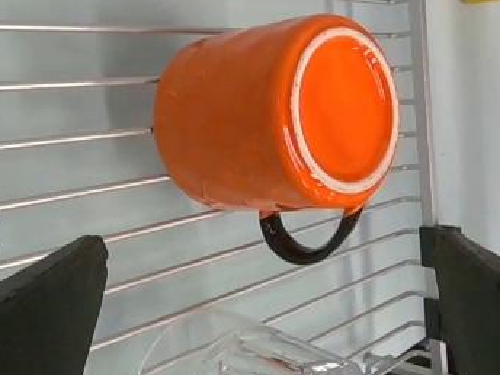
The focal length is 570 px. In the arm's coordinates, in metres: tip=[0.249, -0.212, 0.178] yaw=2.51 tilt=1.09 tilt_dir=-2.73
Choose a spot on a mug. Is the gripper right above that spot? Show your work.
Mug: pixel (277, 109)
Where the gripper would land: (27, 215)
Error right in the image ~ 0.048 m
Error up in the image ~ 0.043 m
Image right, in the arm's axes = (cos(yaw), sin(yaw)) = (cos(2.51), sin(2.51)) = (-0.807, 0.590)
Image up, in the arm's axes = (-sin(yaw), cos(yaw)) = (-0.590, -0.807)
Move = error right * image right + error up * image up = 0.048 * (-0.807, 0.590) + 0.043 * (-0.590, -0.807) = (-0.064, -0.006) m
New position = tip + move = (0.249, -0.212) + (-0.064, -0.006) = (0.185, -0.218) m
Distance to move = sqrt((-0.064)**2 + (-0.006)**2) = 0.064 m
Lined up (within 0.02 m)? 0.064 >= 0.02, so no
